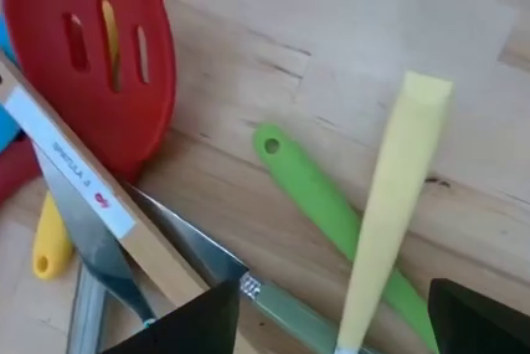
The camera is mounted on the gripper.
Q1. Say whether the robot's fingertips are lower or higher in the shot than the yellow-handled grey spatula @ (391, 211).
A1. lower

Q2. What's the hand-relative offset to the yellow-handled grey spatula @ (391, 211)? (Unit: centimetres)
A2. right by 2.4, then up by 0.7, then forward by 4.7

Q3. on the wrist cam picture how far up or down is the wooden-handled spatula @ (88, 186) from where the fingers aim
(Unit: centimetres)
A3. up by 1.2

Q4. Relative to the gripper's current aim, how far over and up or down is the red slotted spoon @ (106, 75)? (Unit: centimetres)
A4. left by 9.3, then up by 5.5

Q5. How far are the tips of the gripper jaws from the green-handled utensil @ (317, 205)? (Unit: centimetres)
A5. 7.1

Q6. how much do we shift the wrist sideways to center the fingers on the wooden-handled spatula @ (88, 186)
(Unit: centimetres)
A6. left by 9.8

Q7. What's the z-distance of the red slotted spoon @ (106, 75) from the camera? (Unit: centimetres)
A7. 17.2

